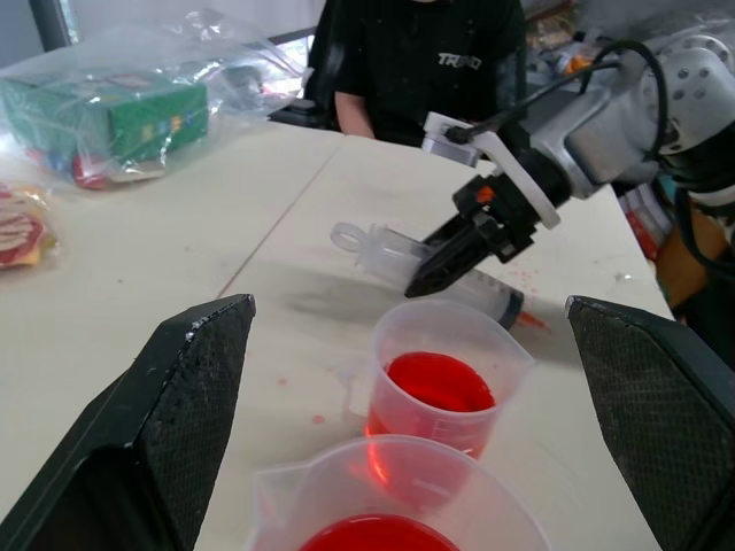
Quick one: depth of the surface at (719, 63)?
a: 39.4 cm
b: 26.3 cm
b: 26.3 cm
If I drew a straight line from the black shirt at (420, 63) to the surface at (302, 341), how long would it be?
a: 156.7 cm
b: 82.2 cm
b: 82.2 cm
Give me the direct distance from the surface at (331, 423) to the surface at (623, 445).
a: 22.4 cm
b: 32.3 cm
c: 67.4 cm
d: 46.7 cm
a: 22.4 cm
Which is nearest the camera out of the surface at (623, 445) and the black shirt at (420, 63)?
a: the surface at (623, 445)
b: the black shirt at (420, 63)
a: the surface at (623, 445)
